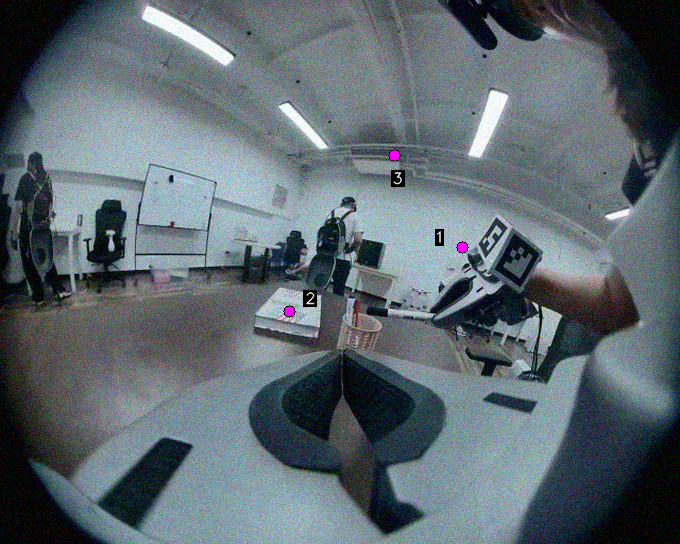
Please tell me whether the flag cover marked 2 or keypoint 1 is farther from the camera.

Keypoint 1

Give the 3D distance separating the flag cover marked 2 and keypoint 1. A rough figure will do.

3.7 meters

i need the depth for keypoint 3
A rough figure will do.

2.6 meters

